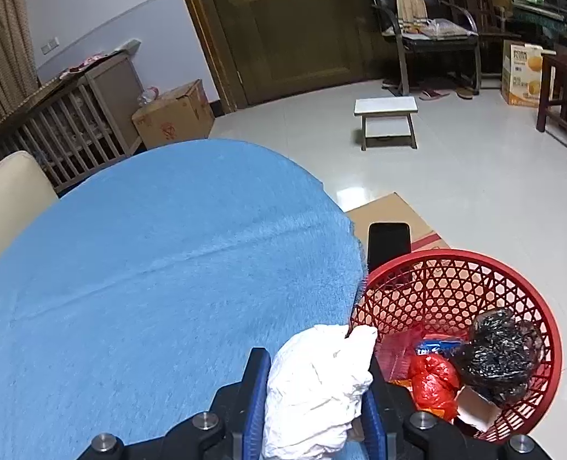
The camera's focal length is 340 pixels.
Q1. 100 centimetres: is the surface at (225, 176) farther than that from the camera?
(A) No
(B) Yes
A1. (A)

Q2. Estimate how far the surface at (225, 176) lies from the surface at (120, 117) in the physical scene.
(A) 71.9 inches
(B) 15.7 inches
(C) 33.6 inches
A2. (A)

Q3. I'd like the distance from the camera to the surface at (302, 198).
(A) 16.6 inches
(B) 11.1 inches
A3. (A)

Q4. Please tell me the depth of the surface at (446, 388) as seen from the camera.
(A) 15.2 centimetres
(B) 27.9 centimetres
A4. (B)

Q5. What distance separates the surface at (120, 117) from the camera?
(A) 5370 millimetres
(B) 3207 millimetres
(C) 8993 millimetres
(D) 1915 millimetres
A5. (D)

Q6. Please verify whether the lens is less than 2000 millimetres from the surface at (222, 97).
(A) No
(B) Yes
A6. (A)

